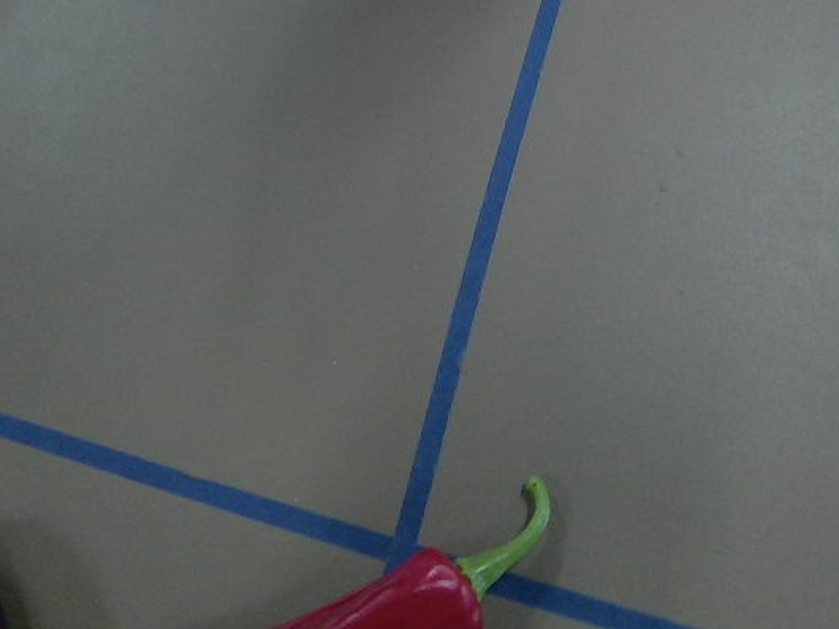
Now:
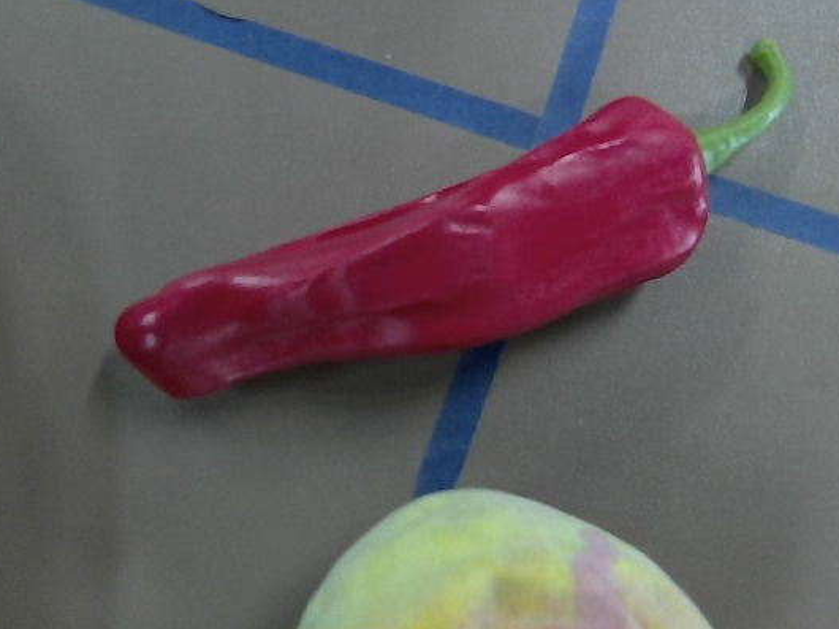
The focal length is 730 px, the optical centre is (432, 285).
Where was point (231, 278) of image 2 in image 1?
out of view
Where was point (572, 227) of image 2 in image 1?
out of view
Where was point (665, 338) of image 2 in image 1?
out of view
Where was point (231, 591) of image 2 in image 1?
out of view
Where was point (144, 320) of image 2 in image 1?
out of view
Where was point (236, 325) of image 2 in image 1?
out of view
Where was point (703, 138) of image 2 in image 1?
[482, 564]
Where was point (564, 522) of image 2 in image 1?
out of view
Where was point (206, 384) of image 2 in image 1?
out of view
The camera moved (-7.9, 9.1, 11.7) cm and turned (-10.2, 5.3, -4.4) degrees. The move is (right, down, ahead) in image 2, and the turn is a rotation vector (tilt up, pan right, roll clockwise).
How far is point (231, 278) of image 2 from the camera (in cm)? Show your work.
In image 1: out of view, so can't triangulate
Estimated depth ≈ 15.9 cm
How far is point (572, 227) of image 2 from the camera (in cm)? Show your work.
In image 1: out of view, so can't triangulate
Estimated depth ≈ 15.7 cm
